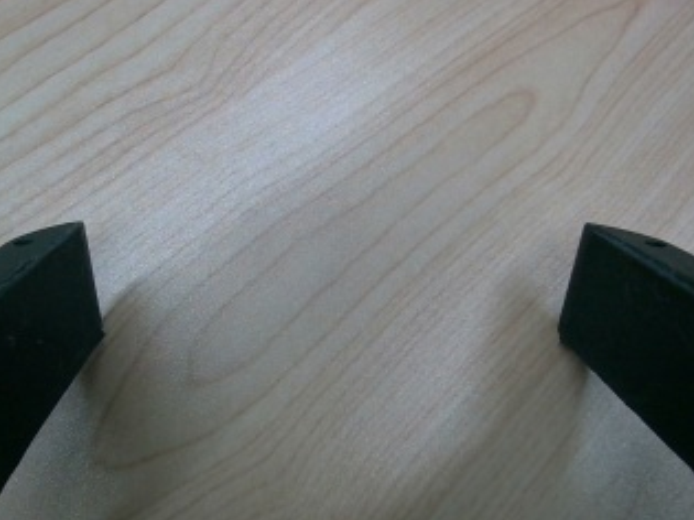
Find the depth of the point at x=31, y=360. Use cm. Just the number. 6.2
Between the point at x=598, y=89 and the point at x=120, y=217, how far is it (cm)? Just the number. 12.0
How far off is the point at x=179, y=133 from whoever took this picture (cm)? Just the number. 10.9
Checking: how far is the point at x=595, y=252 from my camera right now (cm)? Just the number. 8.0
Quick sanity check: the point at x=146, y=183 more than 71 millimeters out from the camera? Yes.
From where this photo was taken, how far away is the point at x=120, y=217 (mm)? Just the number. 100
